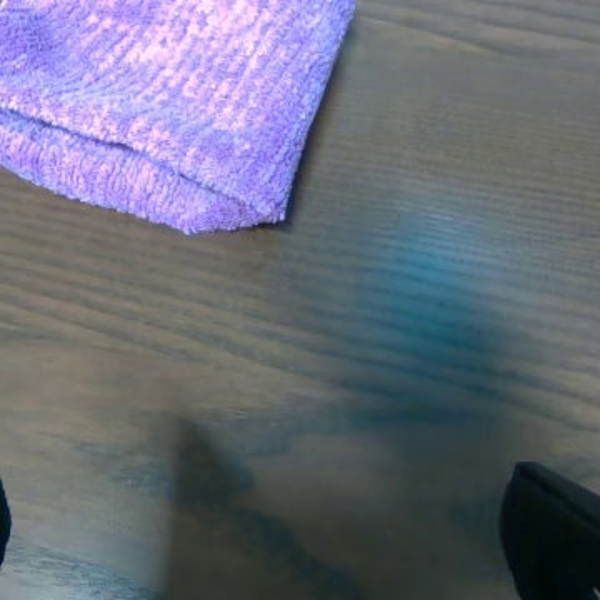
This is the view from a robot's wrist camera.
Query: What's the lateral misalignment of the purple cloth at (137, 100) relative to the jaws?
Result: left 1.7 in
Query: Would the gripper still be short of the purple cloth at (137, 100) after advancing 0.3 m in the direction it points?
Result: no
